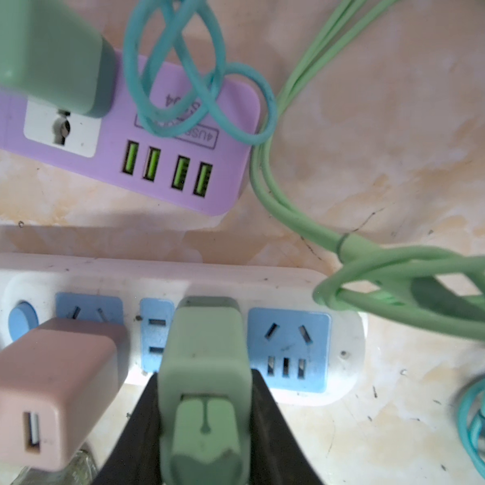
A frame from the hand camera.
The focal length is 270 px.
1. which way from the gripper is the white power strip @ x=4, y=280 in the image, left or right?
left
2. With the white power strip @ x=4, y=280 as the reference, is the green adapter @ x=25, y=46 down or up on screen?
up
3. Which sideways direction is away from the green adapter @ x=25, y=46 for the gripper, left or right?
right
4. Will moving the gripper forward by 3.6 cm undershoot the green adapter @ x=25, y=46 at the fingertips? (Y/N)
N
